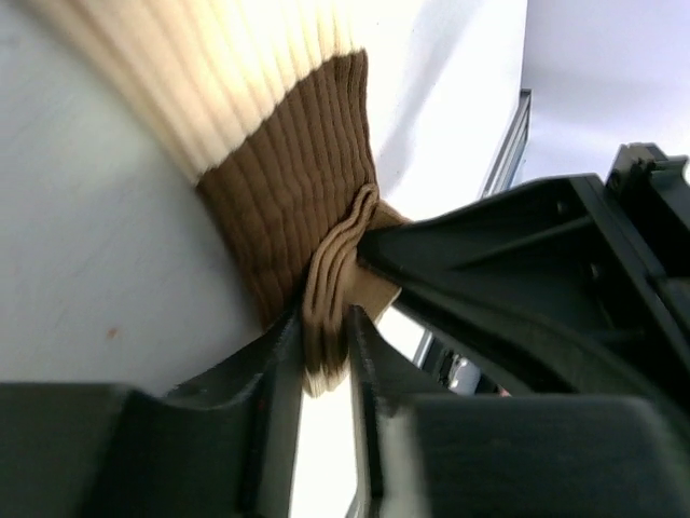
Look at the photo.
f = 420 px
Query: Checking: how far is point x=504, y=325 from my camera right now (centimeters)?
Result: 12.9 centimeters.
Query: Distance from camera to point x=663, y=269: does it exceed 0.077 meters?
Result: Yep.
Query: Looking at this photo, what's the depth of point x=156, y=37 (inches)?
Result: 3.2 inches.
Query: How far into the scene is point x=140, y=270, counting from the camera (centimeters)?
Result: 9.5 centimeters.
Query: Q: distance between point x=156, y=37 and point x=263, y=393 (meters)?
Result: 0.074 meters.
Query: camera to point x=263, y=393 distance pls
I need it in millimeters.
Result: 87 millimeters.
